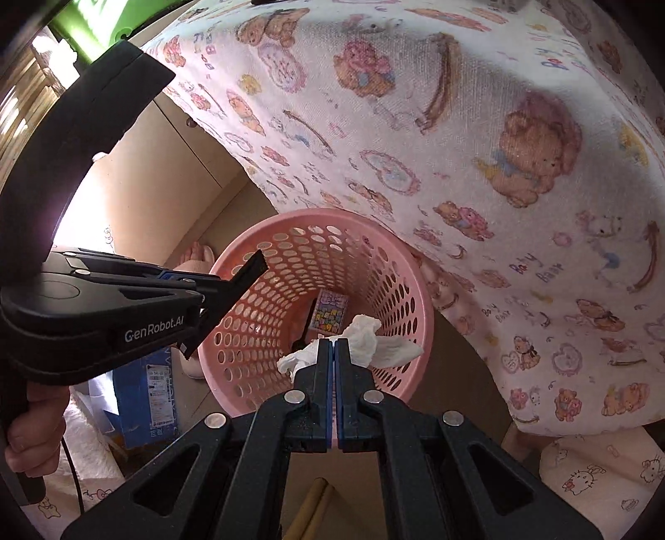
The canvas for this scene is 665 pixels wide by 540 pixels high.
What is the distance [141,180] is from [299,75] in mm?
387

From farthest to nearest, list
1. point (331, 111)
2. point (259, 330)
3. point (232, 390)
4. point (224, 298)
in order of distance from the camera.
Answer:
point (259, 330) → point (232, 390) → point (224, 298) → point (331, 111)

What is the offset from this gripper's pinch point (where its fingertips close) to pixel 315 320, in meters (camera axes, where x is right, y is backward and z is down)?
(-0.029, -0.296, 0.031)

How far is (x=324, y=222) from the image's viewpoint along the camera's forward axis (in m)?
0.274

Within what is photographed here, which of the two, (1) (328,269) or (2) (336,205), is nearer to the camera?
(2) (336,205)

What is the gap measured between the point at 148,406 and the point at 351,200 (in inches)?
19.77

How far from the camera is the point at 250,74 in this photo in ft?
0.301

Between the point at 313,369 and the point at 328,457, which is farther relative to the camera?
the point at 328,457

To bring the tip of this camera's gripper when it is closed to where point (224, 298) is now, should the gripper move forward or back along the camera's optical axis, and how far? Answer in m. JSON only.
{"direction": "forward", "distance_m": 0.034}

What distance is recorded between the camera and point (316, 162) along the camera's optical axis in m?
0.164

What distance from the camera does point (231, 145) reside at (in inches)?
9.00

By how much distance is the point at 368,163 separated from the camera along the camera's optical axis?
124mm

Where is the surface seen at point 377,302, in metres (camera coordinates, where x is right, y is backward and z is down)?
(0.069, -0.385, 0.035)

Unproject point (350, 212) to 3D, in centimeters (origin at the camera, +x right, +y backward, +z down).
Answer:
(1.9, -26.0, -7.0)

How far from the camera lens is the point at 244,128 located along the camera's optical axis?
6.66 inches

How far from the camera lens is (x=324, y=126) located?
110 millimetres

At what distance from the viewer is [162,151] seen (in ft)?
1.017

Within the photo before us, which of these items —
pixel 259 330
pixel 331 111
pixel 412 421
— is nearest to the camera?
pixel 412 421

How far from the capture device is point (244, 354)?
0.307 metres

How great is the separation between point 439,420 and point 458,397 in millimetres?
395

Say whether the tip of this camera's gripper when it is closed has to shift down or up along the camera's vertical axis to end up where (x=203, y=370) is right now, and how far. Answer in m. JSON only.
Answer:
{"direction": "down", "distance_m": 0.058}

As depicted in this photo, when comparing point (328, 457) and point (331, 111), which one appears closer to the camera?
point (331, 111)

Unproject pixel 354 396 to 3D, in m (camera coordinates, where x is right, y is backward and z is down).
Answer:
(0.008, -0.081, 0.040)

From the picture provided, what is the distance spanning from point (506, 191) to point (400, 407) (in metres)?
0.081

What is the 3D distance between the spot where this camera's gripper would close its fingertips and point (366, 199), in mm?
116

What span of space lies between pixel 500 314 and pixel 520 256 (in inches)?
5.18

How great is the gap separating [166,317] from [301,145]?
0.423ft
